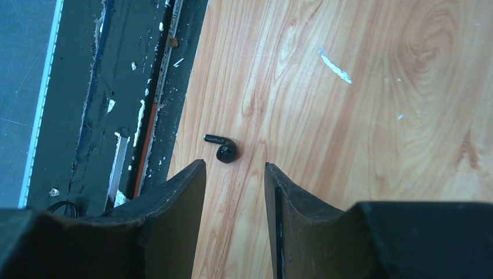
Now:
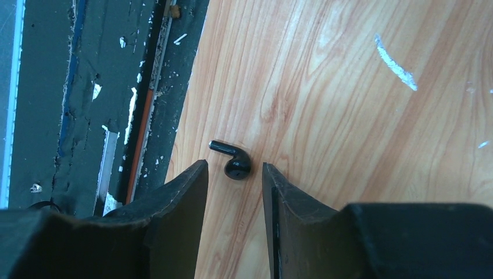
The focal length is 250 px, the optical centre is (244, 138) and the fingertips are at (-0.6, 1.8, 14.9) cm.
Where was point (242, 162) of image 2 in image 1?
[229, 147]
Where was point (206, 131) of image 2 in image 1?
[201, 128]
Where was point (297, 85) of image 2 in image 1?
[268, 86]
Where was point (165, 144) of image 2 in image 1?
[167, 147]
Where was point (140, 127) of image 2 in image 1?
[146, 132]
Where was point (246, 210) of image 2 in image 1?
[235, 188]
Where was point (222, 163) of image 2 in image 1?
[215, 150]
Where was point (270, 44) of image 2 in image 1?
[246, 59]
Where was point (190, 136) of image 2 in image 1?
[188, 133]
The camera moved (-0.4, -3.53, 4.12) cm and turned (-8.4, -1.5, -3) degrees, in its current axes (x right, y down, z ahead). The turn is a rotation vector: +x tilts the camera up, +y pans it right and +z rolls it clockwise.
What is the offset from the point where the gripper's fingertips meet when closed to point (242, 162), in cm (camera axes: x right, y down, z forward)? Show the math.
Same point in image 1: (229, 147)
Lens distortion: small
Without the rotation = (229, 147) rotated by (8.4, 1.5, 3) degrees = (236, 110)
Disparity in y = 110 - 162 = -52 px
Pixels from centre = 110 - 138 = -28 px
Depth = (focal length * move down - pixels from centre * move ahead) / disparity = (250 * (-3.53) - (-28) * 4.12) / (-52) = (-882.5 - (-115.36)) / (-52) = -767.14 / (-52) = 14.8 cm
Right of the camera = (x - centre x) * depth / focal length = (242 - 244) * 14.8 / 250 = -0.1 cm
Down from the camera = (y - centre y) * depth / focal length = (162 - 138) * 14.8 / 250 = 1.4 cm
From the fingertips = (right, down, depth) - fingertips = (-0.1, 1.4, 14.8) - (-0.6, 1.8, 14.9) = (0.5, -0.4, -0.1) cm
Between the fingers? yes
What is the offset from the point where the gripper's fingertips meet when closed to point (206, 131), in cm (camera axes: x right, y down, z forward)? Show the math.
Same point in image 1: (201, 128)
Lens distortion: small
Without the rotation = (201, 128) rotated by (8.4, 1.5, 3) degrees = (209, 89)
Disparity in y = 89 - 131 = -42 px
Pixels from centre = 89 - 138 = -49 px
Depth = (focal length * move down - pixels from centre * move ahead) / disparity = (250 * (-3.53) - (-49) * 4.12) / (-42) = (-882.5 - (-201.88)) / (-42) = -680.62 / (-42) = 16.2 cm
Right of the camera = (x - centre x) * depth / focal length = (206 - 244) * 16.2 / 250 = -2.5 cm
Down from the camera = (y - centre y) * depth / focal length = (131 - 138) * 16.2 / 250 = -0.5 cm
From the fingertips = (right, down, depth) - fingertips = (-2.5, -0.5, 16.2) - (-0.6, 1.8, 14.9) = (-1.9, -2.3, 1.3) cm
Between the fingers? no
